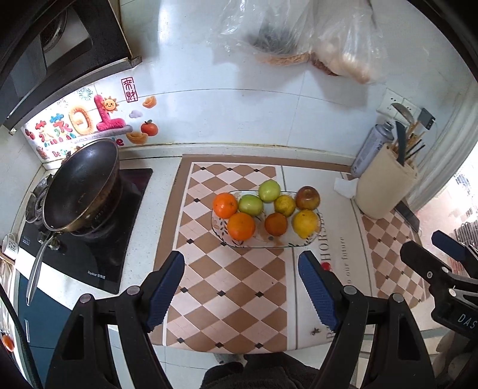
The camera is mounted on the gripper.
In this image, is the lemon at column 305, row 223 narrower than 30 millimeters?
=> No
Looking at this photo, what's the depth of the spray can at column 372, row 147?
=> 448 millimeters
